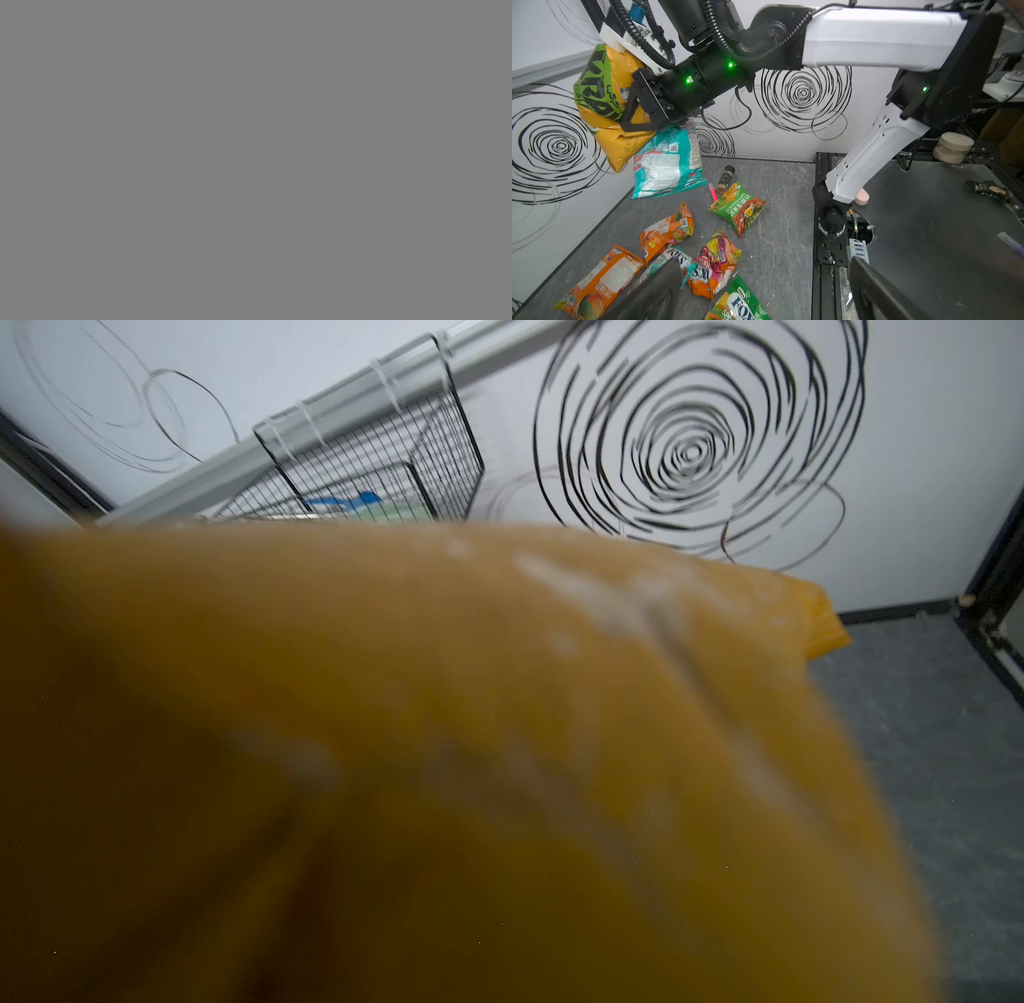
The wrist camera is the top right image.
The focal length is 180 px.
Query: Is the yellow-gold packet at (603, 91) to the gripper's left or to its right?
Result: left
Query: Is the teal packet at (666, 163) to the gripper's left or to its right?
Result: left
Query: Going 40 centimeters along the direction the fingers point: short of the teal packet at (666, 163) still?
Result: Nope.
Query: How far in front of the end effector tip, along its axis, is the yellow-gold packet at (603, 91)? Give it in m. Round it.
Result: 0.19
